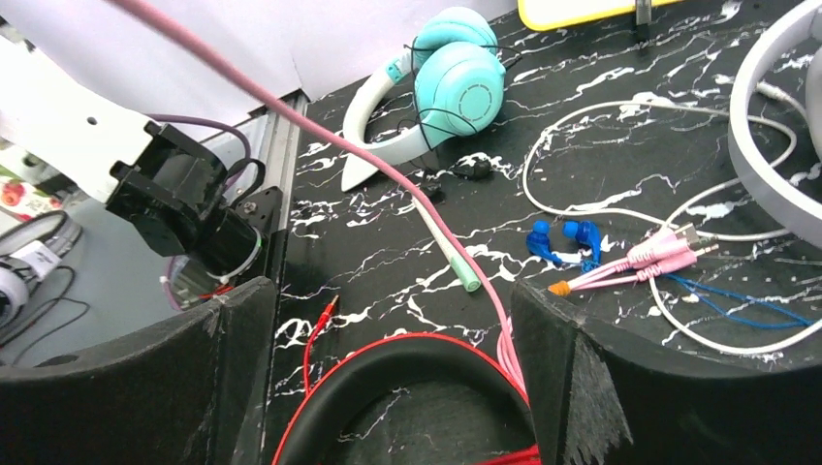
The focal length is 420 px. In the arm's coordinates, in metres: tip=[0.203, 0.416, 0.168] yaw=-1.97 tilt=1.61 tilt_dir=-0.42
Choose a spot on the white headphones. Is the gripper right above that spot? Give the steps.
White headphones: at (789, 205)
Going straight down, the gripper lands at: (491, 421)
Error right in the picture ≈ 0.186 m
Error up in the picture ≈ 0.072 m
Picture right, in the arm's axes = (cos(yaw), sin(yaw)) = (cos(-1.97), sin(-1.97)) = (-0.389, -0.921)
Picture up, in the arm's axes = (-sin(yaw), cos(yaw)) = (0.921, -0.389)
Move = error right × picture right + error up × picture up = 0.186 × (-0.389, -0.921) + 0.072 × (0.921, -0.389) = (-0.006, -0.199) m
Goal = tip + move = (0.203, 0.416) + (-0.006, -0.199) = (0.197, 0.217) m
Length of the move = √((-0.006)² + (-0.199)²) = 0.199 m
Lined up (within 0.02 m)? 0.199 ≥ 0.02, so no
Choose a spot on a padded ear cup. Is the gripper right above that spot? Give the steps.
Padded ear cup: at (460, 77)
Going straight down, the gripper lands at: (491, 421)
Error right in the picture ≈ 0.032 m (as if seen from straight overhead; perspective puts the point's pixel left of the landing spot)
Error up in the picture ≈ 0.260 m
Picture right, in the arm's axes = (cos(yaw), sin(yaw)) = (cos(-1.97), sin(-1.97)) = (-0.389, -0.921)
Picture up, in the arm's axes = (-sin(yaw), cos(yaw)) = (0.921, -0.389)
Move = error right × picture right + error up × picture up = 0.032 × (-0.389, -0.921) + 0.260 × (0.921, -0.389) = (0.227, -0.131) m
Goal = tip + move = (0.203, 0.416) + (0.227, -0.131) = (0.430, 0.285) m
Length of the move = √(0.227² + (-0.131)²) = 0.262 m
Lined up (within 0.02 m)? 0.262 ≥ 0.02, so no
